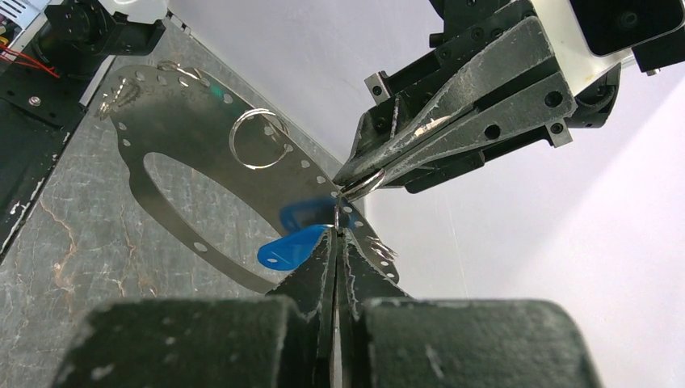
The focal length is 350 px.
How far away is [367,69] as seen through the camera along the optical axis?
83.6 centimetres

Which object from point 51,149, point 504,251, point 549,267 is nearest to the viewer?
point 51,149

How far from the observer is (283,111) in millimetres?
852

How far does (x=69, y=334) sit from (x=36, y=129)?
23.4 cm

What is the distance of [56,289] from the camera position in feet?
1.203

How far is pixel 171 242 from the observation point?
49.4 centimetres

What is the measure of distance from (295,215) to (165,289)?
1.272 feet

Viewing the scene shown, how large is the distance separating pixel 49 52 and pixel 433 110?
0.485 meters

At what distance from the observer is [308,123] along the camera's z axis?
981mm

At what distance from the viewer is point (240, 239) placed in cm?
60.2

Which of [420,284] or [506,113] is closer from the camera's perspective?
[506,113]

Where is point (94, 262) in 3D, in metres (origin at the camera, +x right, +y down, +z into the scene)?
(-0.288, 0.078, 0.406)

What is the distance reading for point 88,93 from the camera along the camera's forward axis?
0.467m

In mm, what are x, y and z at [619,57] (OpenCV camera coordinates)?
(137, -67, 169)

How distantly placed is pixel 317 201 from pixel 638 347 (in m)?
0.728

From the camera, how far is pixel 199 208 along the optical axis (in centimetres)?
55.4

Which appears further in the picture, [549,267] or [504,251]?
[504,251]

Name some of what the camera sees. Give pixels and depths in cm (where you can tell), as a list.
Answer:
- metal plate (174,174): 53.6 cm
- blue key (291,246)
- keyring (367,183)
